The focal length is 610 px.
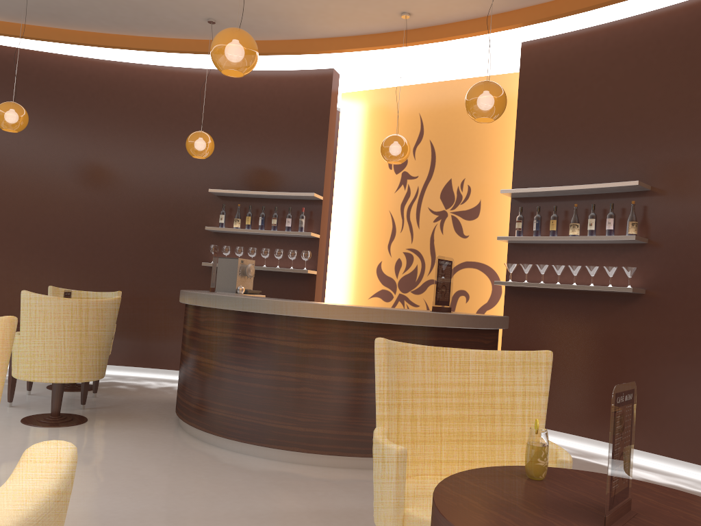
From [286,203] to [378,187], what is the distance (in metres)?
1.20

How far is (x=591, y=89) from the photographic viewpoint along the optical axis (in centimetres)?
552

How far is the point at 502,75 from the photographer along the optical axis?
688cm

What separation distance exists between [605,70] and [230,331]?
4.01 m

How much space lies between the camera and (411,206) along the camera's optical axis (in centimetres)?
733

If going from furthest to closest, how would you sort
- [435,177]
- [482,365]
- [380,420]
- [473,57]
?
[435,177], [473,57], [482,365], [380,420]

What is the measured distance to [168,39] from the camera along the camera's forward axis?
7122mm

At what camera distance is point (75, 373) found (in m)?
4.57

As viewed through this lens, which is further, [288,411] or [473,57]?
[473,57]

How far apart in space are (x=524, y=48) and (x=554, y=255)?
6.85 ft

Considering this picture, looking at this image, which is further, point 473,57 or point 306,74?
point 306,74

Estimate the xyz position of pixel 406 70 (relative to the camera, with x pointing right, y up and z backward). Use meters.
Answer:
(0.66, 2.29, -7.21)

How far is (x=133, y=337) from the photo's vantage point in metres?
7.32

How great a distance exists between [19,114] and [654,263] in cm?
592

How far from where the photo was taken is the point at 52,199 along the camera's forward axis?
729 centimetres

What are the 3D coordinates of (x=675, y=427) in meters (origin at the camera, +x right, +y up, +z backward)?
(2.54, -1.28, -4.75)

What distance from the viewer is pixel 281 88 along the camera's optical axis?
731 centimetres

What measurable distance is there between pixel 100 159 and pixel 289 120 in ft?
7.73

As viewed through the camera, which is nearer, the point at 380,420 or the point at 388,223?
the point at 380,420

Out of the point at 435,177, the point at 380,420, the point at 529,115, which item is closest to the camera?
the point at 380,420

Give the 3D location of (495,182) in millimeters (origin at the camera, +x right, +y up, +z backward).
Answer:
(1627, 904, -6821)

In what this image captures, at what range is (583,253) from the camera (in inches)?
214

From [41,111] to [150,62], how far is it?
4.69 feet
